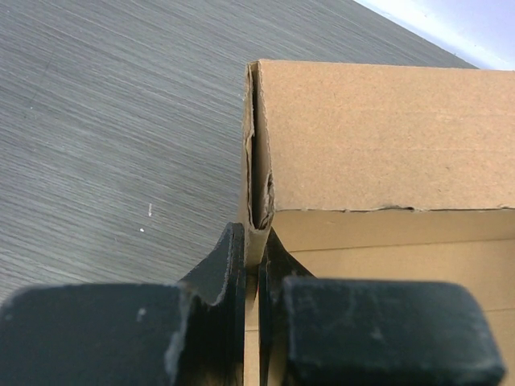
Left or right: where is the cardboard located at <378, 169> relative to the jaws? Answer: right
